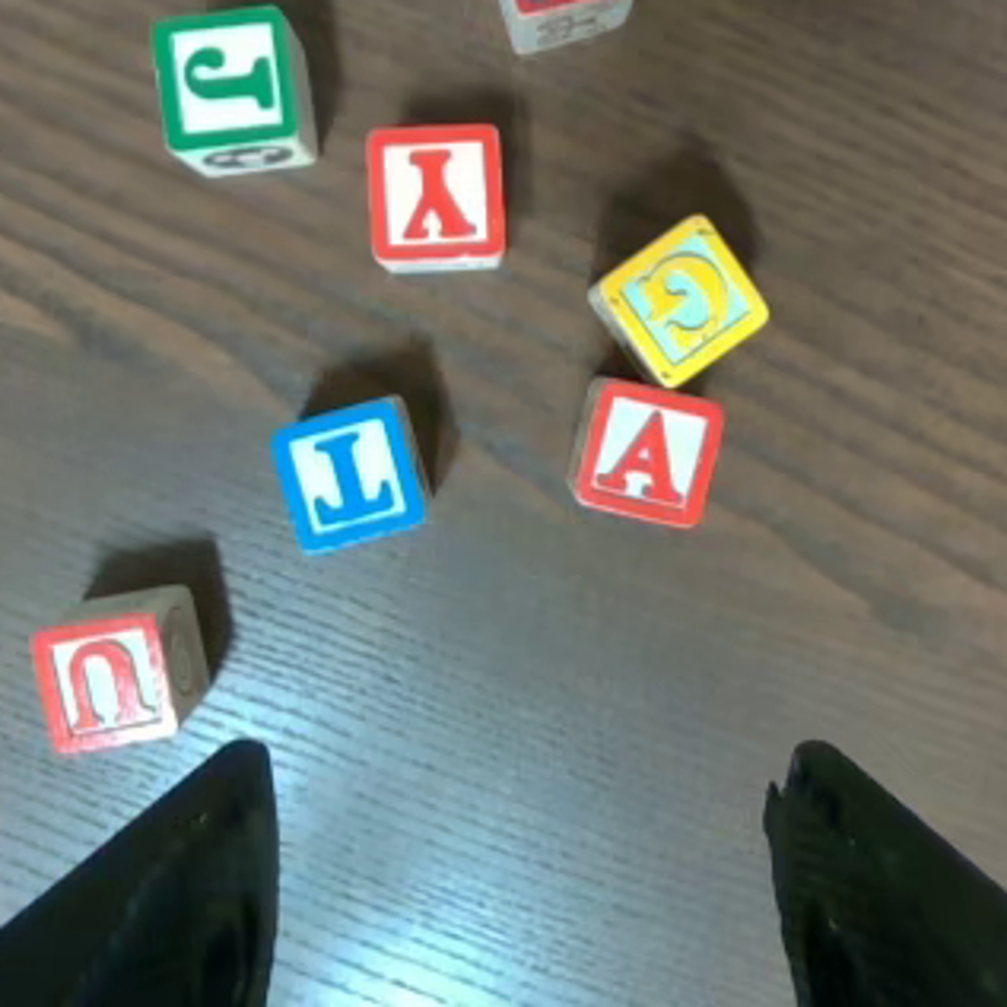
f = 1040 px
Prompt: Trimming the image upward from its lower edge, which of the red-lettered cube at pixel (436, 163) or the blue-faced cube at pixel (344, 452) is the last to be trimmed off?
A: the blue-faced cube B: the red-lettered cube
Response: B: the red-lettered cube

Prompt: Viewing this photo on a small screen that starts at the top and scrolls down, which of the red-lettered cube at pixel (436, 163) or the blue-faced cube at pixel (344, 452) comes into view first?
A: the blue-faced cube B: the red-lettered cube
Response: B: the red-lettered cube

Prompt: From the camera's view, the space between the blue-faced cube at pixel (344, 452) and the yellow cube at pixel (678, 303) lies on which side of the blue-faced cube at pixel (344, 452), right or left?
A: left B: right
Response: B: right

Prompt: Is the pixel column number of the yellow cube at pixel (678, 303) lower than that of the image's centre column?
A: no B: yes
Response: A: no

